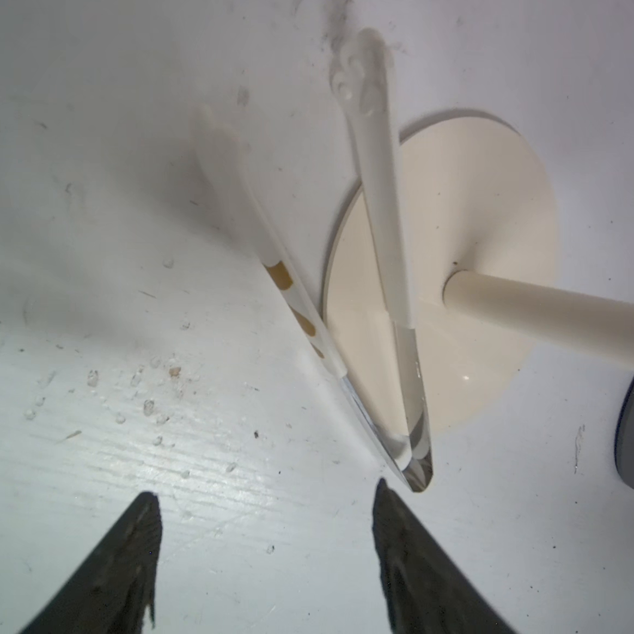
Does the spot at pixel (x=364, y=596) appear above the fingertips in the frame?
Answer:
No.
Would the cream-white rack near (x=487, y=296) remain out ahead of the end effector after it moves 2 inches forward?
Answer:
yes
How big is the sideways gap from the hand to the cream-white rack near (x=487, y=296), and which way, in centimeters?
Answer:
About 9.0 centimeters to the right.
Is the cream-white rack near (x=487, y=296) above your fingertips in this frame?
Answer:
Yes.
